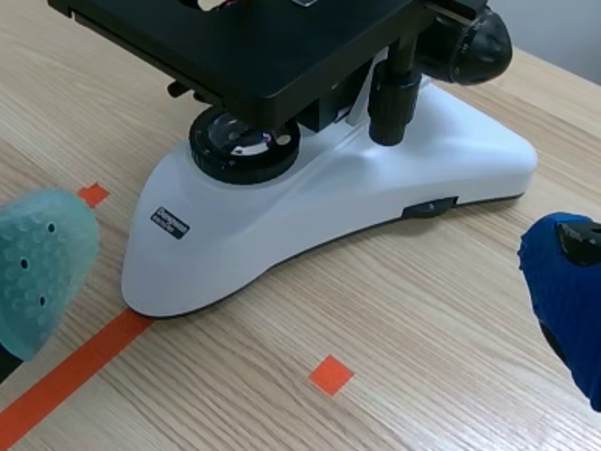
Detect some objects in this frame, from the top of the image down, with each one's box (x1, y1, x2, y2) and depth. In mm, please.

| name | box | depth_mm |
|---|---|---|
| orange tape square | [78, 184, 109, 208] | 426 |
| orange tape square | [310, 356, 353, 395] | 356 |

